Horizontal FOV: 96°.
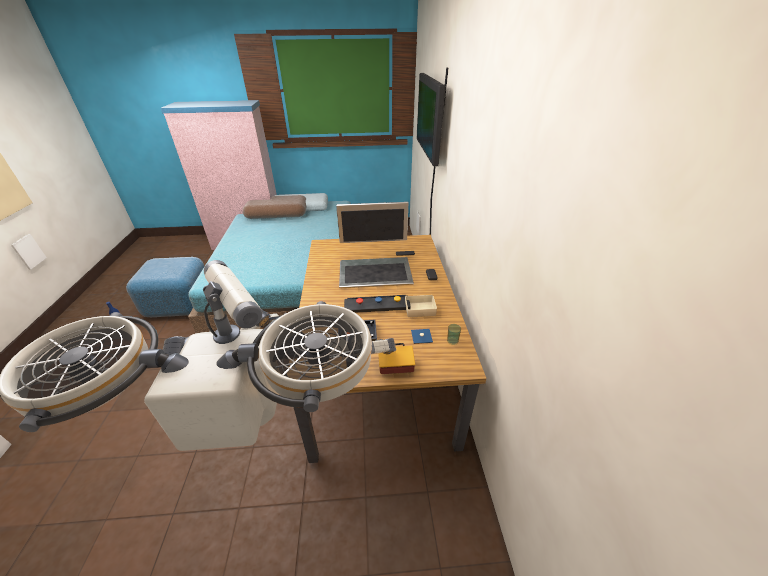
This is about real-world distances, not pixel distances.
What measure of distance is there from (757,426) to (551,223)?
776mm

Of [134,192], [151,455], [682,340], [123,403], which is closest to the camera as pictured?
[682,340]

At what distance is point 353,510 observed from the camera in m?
1.954

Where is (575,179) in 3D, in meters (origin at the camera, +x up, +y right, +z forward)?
(0.335, 0.591, 1.072)

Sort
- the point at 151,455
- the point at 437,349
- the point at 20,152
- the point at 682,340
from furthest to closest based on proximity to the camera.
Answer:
the point at 20,152 > the point at 151,455 > the point at 437,349 > the point at 682,340

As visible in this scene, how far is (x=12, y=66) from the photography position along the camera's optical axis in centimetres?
300.7

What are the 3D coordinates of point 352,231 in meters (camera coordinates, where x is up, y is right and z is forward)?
(0.406, -0.226, 2.498)

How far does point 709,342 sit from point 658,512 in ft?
1.474

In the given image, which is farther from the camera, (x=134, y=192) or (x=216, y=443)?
(x=134, y=192)

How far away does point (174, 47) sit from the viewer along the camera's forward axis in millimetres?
3438

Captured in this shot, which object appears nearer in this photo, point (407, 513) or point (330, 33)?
point (407, 513)

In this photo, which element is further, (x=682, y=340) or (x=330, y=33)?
(x=330, y=33)

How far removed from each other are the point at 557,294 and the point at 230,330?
1.086 meters

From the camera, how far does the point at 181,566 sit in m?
1.756

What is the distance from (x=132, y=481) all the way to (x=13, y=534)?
21.90 inches

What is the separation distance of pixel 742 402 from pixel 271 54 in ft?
13.997

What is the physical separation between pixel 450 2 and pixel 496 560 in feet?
10.881

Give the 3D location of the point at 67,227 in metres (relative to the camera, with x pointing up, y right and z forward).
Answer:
(0.606, -3.172, 3.484)

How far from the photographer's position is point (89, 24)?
10.783 feet

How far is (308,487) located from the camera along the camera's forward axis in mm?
2054

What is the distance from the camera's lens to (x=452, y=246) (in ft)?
8.438

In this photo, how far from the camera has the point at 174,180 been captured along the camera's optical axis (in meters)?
4.198

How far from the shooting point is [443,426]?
2362 millimetres
